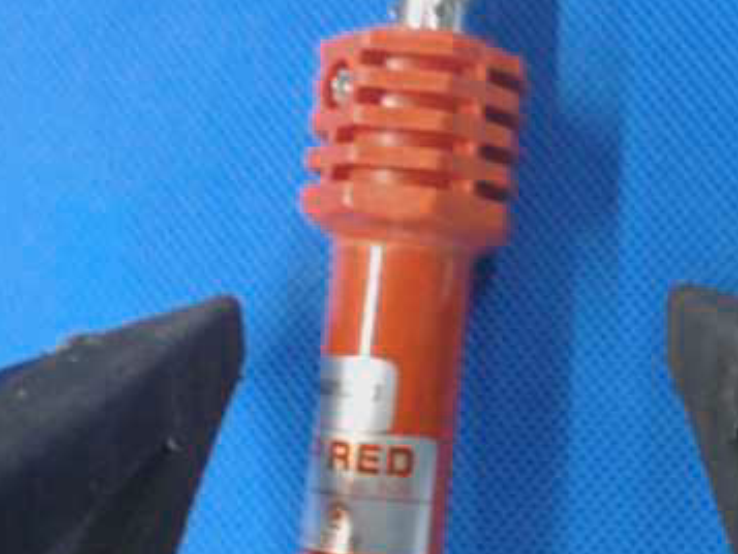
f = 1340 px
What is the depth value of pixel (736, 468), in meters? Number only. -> 0.137
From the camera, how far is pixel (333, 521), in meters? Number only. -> 0.132
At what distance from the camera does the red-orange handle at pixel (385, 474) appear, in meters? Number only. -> 0.131
